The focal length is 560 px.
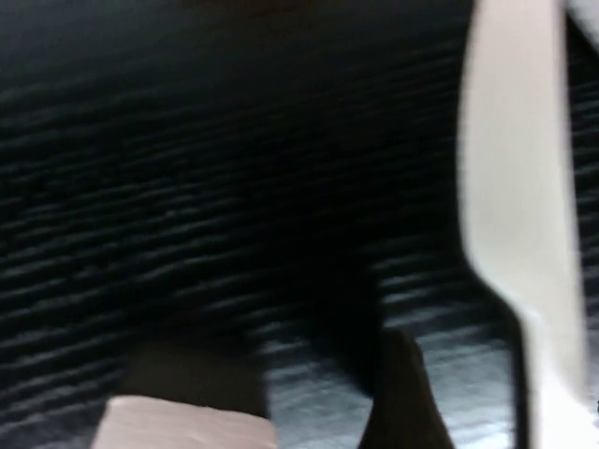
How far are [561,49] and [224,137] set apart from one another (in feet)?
0.250

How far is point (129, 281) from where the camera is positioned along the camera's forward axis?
0.398 feet

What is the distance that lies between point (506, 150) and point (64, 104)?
97 millimetres

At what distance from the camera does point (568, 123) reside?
0.131 m

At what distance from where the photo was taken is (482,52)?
123mm

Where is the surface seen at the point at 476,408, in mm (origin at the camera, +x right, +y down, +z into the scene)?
(44, 43, 139)

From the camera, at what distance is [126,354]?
0.123 meters

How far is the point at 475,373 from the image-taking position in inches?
5.44

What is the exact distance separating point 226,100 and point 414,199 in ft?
0.151

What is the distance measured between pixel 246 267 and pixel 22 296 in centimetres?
4.7

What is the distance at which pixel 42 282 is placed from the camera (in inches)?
4.71

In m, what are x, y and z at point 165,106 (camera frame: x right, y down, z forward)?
(-0.027, -0.026, 0.118)

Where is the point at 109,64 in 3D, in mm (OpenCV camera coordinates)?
(-38, -34, 116)

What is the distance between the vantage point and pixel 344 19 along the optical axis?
0.119m

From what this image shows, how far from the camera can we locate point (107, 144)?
0.117 metres

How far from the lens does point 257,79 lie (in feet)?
0.390

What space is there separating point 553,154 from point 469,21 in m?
0.036

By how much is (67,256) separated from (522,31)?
0.356 ft
